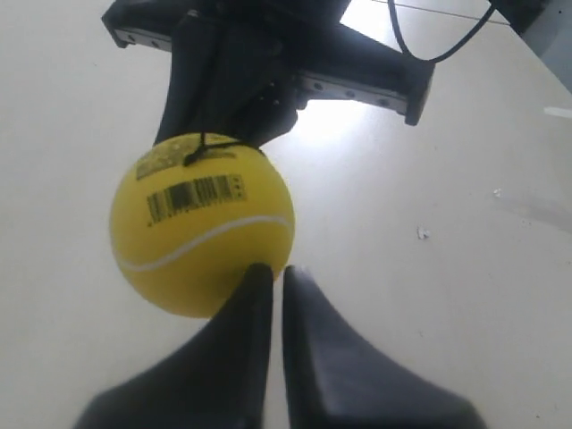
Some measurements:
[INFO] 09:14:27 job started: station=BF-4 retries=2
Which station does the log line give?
The log line gives the station as BF-4.
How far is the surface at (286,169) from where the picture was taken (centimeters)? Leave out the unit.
32.9
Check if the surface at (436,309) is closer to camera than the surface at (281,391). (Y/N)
N
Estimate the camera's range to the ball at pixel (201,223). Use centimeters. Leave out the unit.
11.5
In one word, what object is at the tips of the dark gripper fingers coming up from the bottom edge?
Ball
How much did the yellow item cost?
Can't tell from the photo
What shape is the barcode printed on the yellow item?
The barcode is roughly rectangular.
